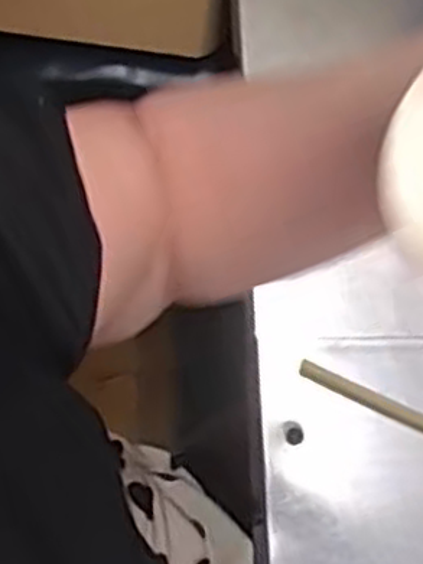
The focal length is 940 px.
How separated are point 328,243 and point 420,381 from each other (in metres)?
0.242

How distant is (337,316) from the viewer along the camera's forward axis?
61.0cm

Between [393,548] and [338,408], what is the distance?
83 millimetres

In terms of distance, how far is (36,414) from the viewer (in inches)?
10.40

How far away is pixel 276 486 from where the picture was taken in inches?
22.74

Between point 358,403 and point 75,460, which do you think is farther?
point 358,403

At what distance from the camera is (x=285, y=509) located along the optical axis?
1.880 feet

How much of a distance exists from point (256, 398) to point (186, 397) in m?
0.752

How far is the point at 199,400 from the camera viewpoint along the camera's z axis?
4.402 ft

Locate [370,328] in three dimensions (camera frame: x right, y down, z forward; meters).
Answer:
(0.101, 0.028, 0.610)

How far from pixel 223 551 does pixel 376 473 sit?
0.325ft

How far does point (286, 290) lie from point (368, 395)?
0.082m

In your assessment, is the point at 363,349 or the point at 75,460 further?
the point at 363,349

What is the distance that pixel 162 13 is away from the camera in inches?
31.80

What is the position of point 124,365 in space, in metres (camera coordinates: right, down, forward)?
(-0.118, 0.111, 1.329)

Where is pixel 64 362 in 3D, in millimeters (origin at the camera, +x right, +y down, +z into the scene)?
(-39, 21, 261)

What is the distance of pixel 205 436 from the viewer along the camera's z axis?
1350 millimetres

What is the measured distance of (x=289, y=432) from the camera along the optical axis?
1.916ft

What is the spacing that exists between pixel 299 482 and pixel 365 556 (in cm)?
5.4

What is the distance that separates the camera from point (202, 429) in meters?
1.350
